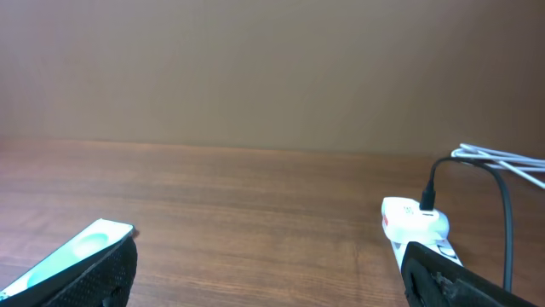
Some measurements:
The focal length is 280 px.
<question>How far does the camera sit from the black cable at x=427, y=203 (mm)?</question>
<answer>341 mm.</answer>
